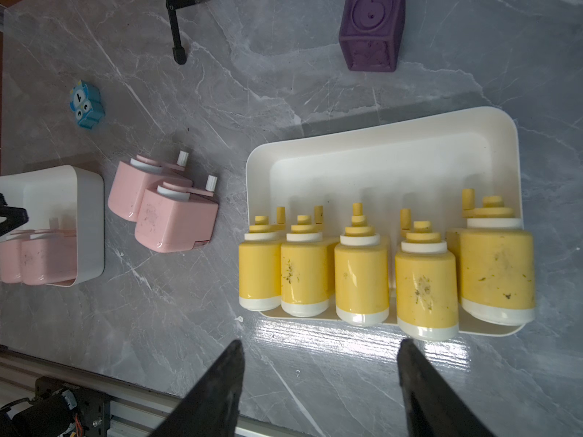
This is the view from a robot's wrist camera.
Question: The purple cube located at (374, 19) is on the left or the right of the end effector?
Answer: That's right.

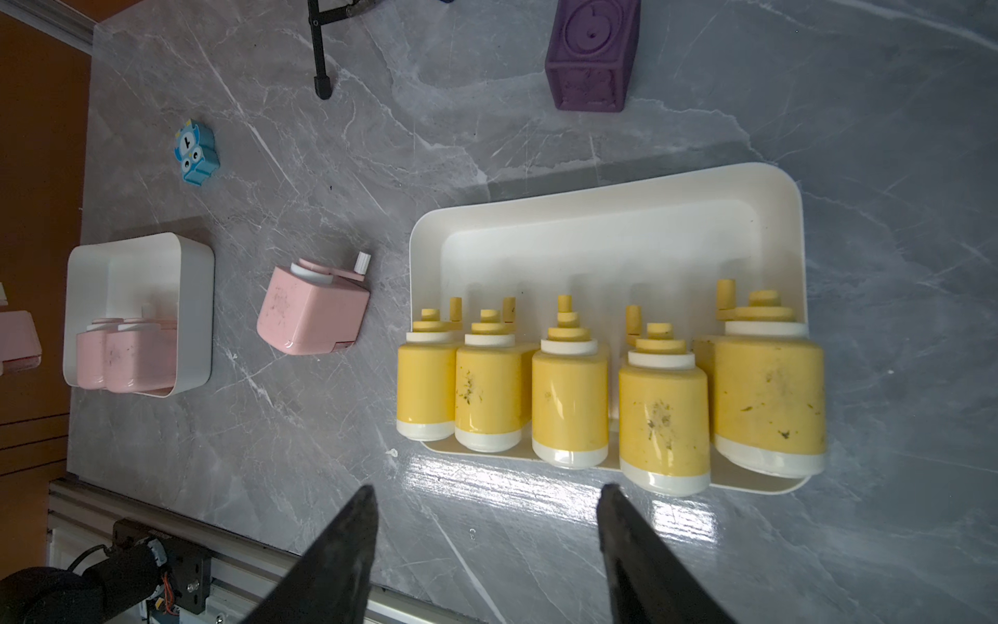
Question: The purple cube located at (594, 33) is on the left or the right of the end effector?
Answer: That's right.

